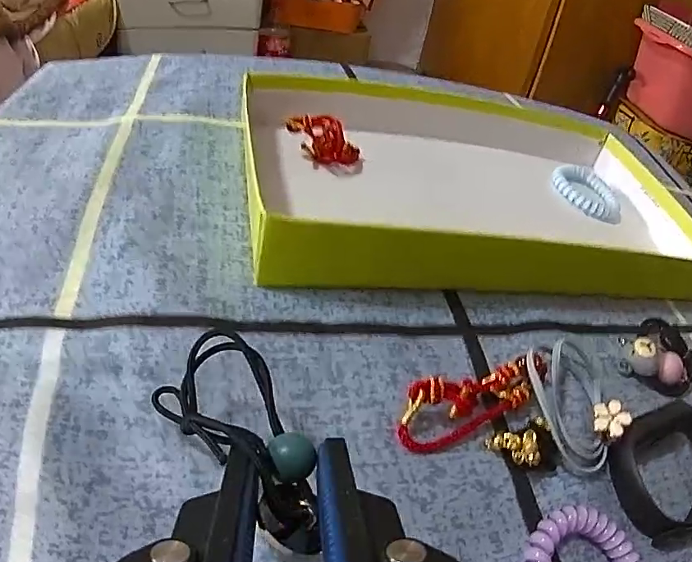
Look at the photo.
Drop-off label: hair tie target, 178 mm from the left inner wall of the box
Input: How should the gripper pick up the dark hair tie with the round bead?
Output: Grip the bead gently and lift slowly.
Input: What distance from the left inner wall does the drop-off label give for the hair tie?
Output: The label gives 178 mm from the left inner wall.
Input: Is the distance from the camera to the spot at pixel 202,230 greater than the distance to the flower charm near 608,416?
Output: yes
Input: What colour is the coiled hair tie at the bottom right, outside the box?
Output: Light purple
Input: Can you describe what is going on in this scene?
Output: A gripper is reaching toward a dark hair tie with a bead on a cloth-covered surface. Other hair ties, a red braided cord and a black band lie to the right, and a shallow open box behind them already holds a couple of items. Furniture and household containers are visible in the background.
